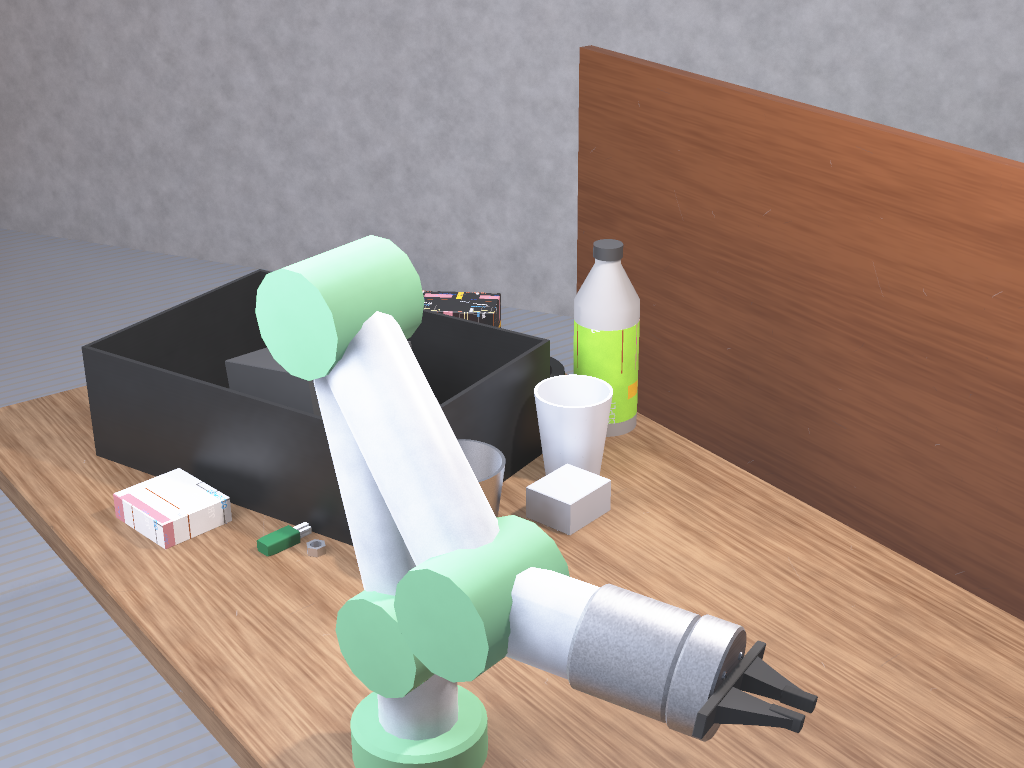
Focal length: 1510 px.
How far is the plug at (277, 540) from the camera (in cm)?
142.9
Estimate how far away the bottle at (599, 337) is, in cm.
153.4
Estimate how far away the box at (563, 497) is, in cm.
143.4
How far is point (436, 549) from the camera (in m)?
0.92
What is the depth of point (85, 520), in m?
1.42
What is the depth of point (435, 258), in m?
4.19
